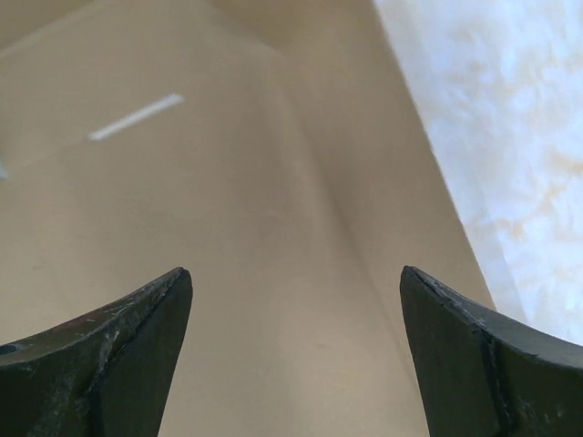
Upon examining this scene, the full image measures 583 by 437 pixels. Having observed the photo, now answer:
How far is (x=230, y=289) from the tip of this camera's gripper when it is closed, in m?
0.099

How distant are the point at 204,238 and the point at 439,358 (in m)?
0.162

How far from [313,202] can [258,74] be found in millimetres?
79

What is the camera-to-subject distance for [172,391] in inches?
9.80

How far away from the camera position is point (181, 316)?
13.6 centimetres

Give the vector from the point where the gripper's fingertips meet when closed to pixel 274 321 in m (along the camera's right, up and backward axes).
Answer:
(-0.012, -0.041, -0.088)

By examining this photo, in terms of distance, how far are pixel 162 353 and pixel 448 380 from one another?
0.264 ft

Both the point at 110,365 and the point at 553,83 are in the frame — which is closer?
the point at 110,365

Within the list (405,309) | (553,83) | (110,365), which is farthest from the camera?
(553,83)

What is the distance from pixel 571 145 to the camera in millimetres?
210

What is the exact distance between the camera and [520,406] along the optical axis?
6.6 cm

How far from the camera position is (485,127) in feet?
0.701

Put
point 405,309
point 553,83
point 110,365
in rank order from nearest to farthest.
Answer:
point 110,365
point 405,309
point 553,83

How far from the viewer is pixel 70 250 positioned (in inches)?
9.68

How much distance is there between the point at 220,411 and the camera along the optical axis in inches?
9.72

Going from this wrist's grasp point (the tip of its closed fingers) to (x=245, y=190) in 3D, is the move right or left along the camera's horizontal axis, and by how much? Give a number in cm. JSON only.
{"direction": "left", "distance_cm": 2.8}

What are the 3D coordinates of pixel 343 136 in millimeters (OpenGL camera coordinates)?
(30, 47, -222)

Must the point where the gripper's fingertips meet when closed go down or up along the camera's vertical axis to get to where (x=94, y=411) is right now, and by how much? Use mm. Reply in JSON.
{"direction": "down", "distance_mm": 17}

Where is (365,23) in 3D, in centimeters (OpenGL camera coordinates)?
(4.1, 10.7, -21.5)

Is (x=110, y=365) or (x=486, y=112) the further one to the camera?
(x=486, y=112)

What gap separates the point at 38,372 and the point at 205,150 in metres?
0.180

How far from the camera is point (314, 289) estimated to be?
0.233 meters

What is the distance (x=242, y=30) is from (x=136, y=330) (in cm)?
18.2

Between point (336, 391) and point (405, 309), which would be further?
point (336, 391)

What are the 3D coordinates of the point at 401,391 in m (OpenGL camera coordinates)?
(0.066, -0.104, -0.234)

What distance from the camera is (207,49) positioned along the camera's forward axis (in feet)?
0.737
